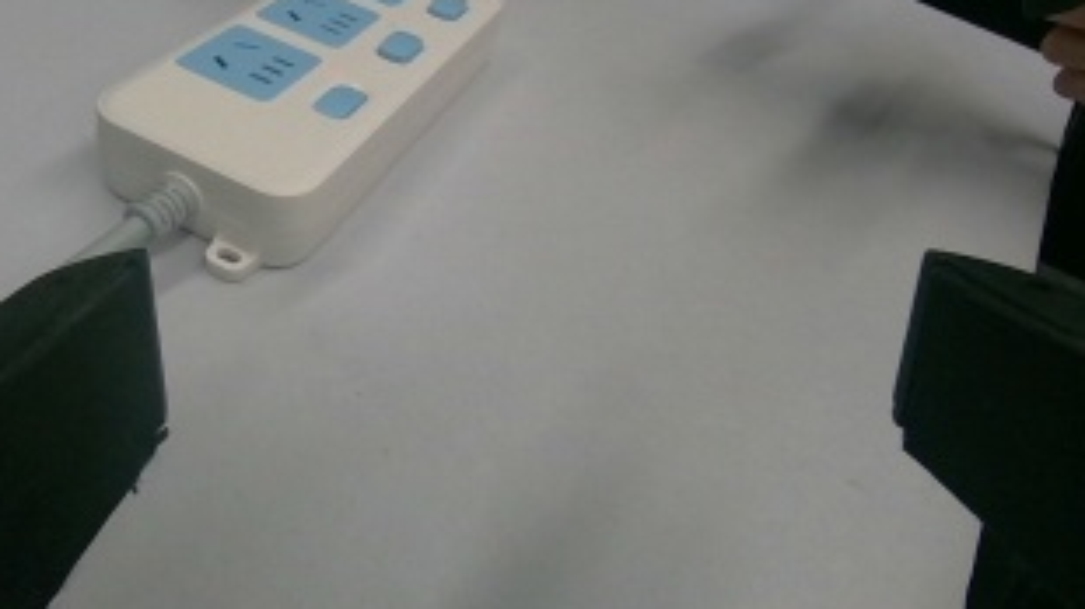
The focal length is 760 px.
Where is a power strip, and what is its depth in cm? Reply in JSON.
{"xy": [285, 106], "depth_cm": 22.7}
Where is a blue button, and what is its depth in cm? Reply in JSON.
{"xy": [400, 47], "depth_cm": 26.3}
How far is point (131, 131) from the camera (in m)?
0.205
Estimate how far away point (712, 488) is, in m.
0.195
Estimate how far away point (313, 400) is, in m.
0.189
